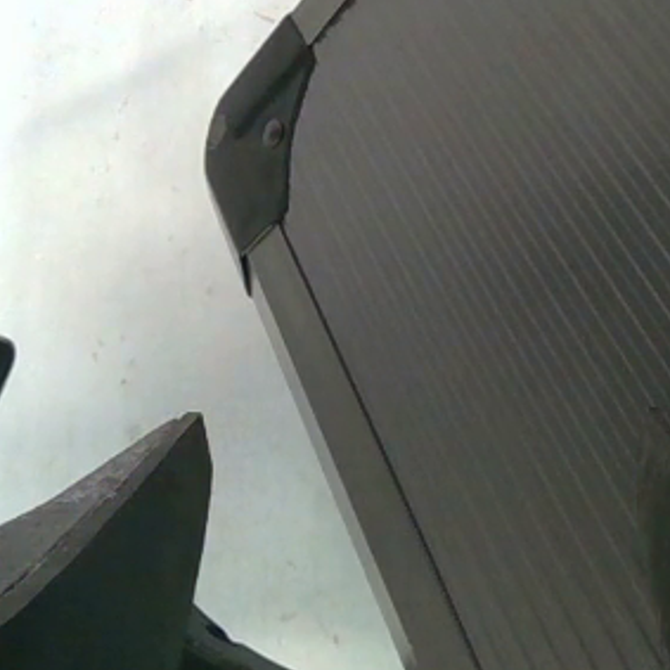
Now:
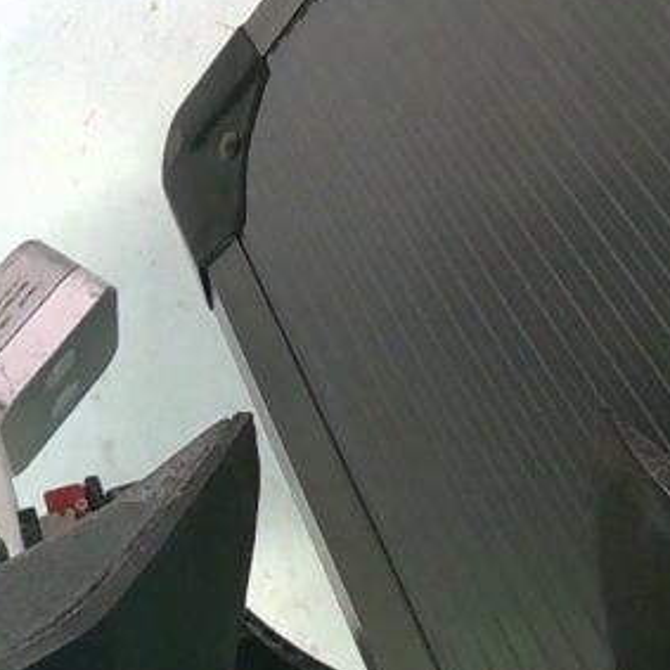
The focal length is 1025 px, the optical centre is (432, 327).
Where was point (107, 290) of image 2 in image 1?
moved
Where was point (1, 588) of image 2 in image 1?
on the gripper
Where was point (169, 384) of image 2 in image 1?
[198, 371]
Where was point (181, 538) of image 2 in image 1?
on the gripper
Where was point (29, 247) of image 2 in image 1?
moved
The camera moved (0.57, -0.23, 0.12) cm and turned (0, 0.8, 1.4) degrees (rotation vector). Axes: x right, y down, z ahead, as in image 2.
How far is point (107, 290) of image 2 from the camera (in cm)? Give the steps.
Match in image 1: it moved, so can't triangulate
Estimated depth ≈ 23.2 cm
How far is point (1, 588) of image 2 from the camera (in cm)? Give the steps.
Match in image 1: it moves with the camera, so can't triangulate
Estimated depth ≈ 8.8 cm
